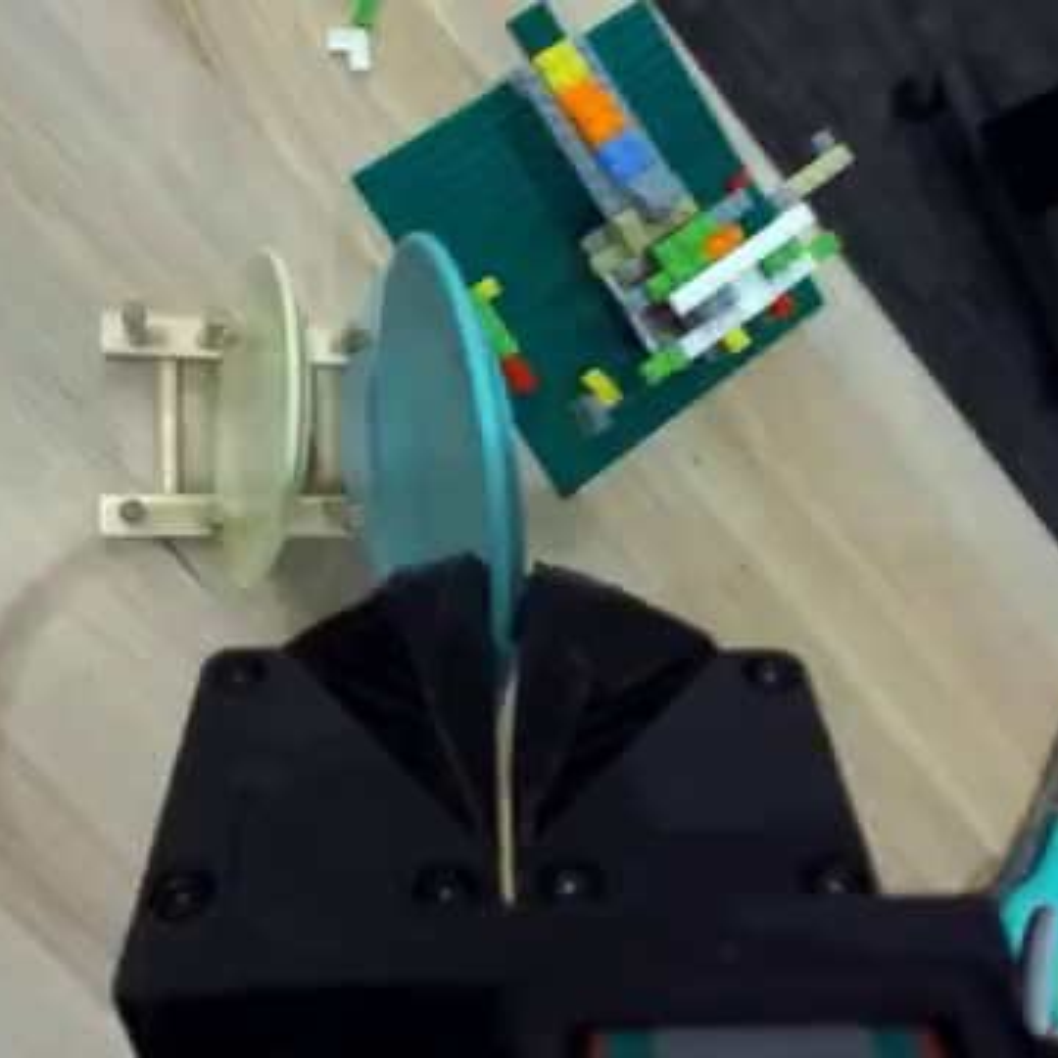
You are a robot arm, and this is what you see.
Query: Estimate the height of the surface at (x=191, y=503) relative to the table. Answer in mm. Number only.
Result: 16
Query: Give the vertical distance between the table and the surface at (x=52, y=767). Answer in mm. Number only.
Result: 0
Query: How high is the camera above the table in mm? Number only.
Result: 439
